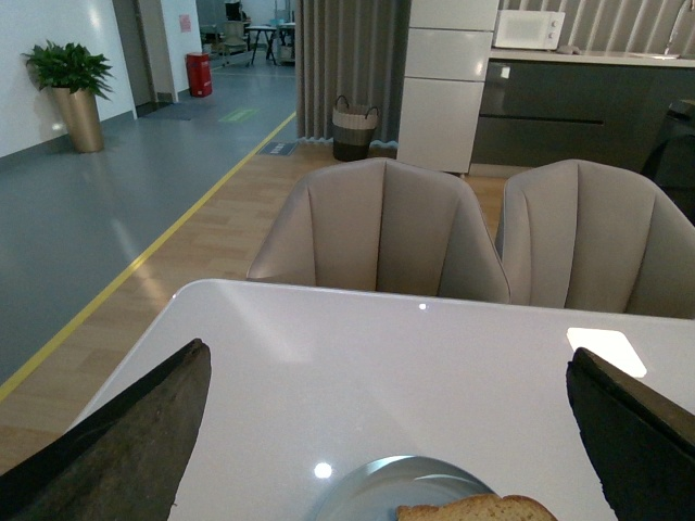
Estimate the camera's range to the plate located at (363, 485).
431 mm
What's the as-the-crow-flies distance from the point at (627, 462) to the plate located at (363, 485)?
398 mm
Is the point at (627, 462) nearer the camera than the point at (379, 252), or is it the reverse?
The point at (627, 462)
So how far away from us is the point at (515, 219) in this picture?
812 mm
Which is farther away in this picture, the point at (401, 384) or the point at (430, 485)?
The point at (401, 384)
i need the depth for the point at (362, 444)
480 mm
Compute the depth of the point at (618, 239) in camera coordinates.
851 mm
